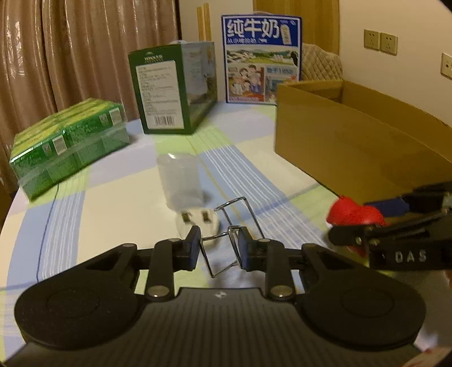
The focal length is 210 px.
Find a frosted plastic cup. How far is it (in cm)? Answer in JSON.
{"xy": [178, 170], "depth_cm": 24.3}
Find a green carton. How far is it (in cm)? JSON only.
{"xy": [173, 78], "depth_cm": 38.4}
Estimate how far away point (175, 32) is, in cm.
110.2
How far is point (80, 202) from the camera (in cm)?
29.5
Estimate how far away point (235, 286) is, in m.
0.190
